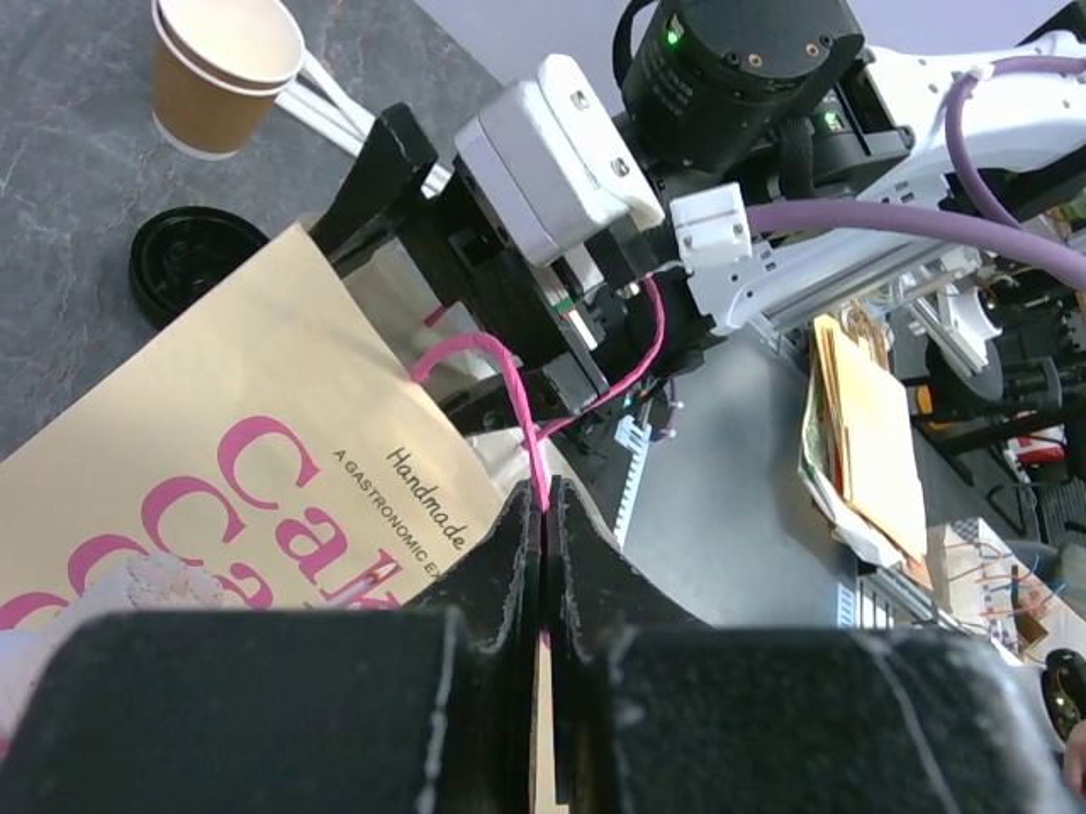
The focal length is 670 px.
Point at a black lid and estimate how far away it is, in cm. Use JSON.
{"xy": [187, 250], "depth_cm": 43.0}
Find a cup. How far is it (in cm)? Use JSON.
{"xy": [216, 85], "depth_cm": 41.7}
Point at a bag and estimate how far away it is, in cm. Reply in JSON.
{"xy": [265, 448], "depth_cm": 21.5}
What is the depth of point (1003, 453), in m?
3.858
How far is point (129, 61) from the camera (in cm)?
48.3
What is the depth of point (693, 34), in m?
0.201
